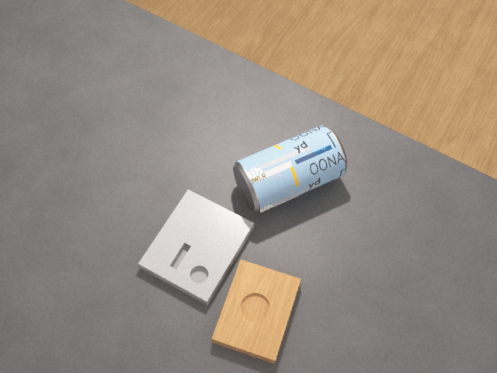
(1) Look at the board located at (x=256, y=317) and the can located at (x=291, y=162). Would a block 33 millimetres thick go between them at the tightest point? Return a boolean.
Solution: True
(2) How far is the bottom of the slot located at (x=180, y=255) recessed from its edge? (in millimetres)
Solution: 9
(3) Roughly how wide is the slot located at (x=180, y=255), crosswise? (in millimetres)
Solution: 9
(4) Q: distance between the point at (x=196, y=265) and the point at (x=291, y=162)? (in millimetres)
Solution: 158
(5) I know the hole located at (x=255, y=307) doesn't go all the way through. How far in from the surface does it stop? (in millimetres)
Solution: 4
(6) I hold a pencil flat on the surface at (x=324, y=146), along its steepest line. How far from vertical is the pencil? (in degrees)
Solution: 79
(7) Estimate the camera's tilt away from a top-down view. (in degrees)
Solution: 27
